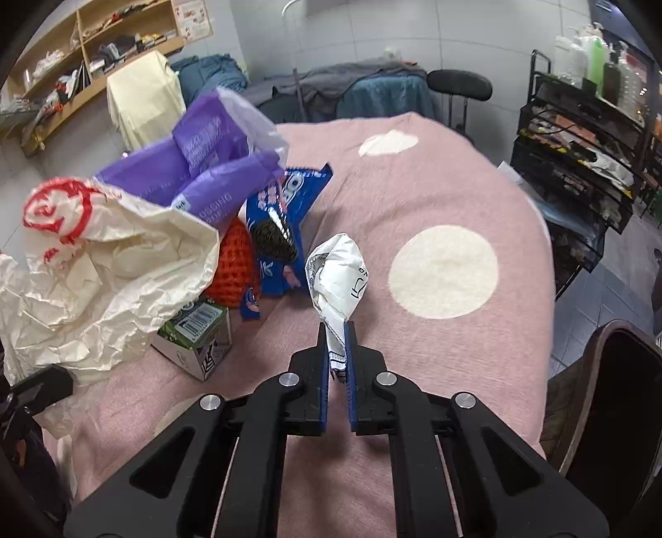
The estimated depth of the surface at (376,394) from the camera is 7.2 centimetres.
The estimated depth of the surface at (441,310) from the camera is 13.1 centimetres.
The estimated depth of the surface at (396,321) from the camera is 13.7 centimetres.
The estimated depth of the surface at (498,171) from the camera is 22.1 centimetres.
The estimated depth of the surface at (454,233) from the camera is 15.7 centimetres.
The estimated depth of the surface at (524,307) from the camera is 12.2 centimetres.
